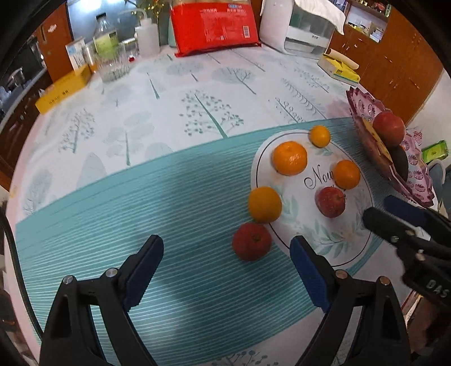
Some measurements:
(1) Ignore everything else; how wide is the small red apple at column 251, row 241? A rough figure will do.
Solution: 3 cm
(2) Work out which of the small red apple at column 251, row 241 and the pale round plate is closer to the camera.
A: the pale round plate
B: the small red apple
Solution: B
(3) From where this photo was taken, how far away is the small red fruit at column 329, row 200?
A: 16 cm
B: 7 cm
C: 3 cm
D: 36 cm
Solution: A
